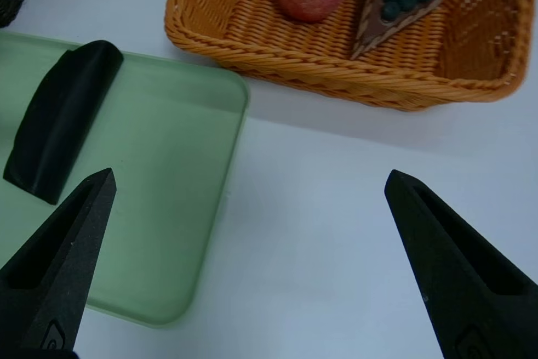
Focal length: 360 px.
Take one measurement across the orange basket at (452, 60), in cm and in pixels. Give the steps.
True size ≈ 25.8 cm
Edge pixels: (199, 54), (528, 54)
Size in pixels = 528 - 199 = 329 px
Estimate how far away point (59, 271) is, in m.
0.077
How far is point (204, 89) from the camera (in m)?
0.389
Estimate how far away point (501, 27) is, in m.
0.292
